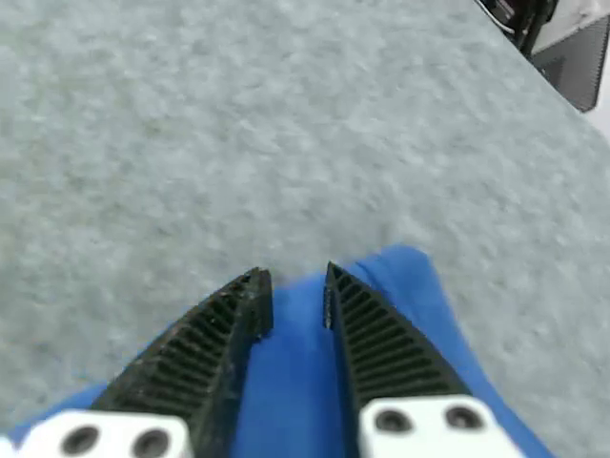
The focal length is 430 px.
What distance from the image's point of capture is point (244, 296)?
11.3 cm

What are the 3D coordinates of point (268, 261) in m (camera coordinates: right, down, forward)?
(-0.009, 0.011, 0.127)

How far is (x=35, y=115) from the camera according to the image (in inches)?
4.37

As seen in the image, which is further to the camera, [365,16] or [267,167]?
[365,16]

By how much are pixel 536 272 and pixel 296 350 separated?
0.352 feet

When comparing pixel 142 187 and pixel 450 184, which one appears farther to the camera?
pixel 450 184

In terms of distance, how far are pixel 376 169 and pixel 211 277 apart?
0.066 metres

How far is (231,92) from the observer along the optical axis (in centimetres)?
13.1

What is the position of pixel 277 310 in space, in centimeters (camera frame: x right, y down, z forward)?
(-0.6, 2.5, 12.3)

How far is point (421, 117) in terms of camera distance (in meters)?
0.158

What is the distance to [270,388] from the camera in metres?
0.120

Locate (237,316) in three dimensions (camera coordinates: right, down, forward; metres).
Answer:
(-0.015, 0.023, 0.107)

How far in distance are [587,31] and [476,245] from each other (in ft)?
4.409

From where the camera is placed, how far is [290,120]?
0.448ft

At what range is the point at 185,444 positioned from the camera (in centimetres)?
7.1

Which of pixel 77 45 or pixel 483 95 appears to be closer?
pixel 77 45

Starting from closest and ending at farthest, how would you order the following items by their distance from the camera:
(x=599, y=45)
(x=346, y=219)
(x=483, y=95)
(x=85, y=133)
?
1. (x=85, y=133)
2. (x=346, y=219)
3. (x=483, y=95)
4. (x=599, y=45)

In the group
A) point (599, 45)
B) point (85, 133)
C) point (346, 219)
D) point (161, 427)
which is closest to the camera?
point (161, 427)

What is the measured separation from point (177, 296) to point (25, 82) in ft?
0.222

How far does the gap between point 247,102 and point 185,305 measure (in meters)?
0.063

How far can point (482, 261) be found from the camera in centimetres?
16.1

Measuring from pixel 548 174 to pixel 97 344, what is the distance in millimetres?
178

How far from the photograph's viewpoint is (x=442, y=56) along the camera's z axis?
16.5 centimetres
